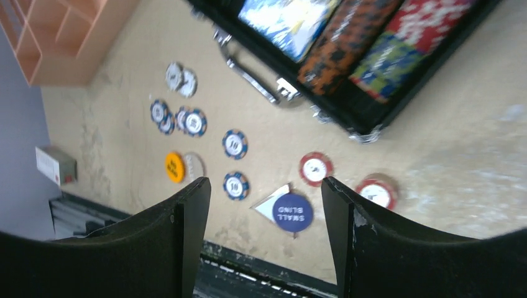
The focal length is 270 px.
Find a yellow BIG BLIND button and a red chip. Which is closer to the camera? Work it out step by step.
Yellow BIG BLIND button: at (174, 166), depth ≈ 42.0 cm
Red chip: at (315, 162), depth ≈ 30.2 cm
Comparison: 30.2 < 42.0
Closer: red chip
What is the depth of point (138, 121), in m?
0.46
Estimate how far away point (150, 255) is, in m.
0.07
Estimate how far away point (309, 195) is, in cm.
31.7
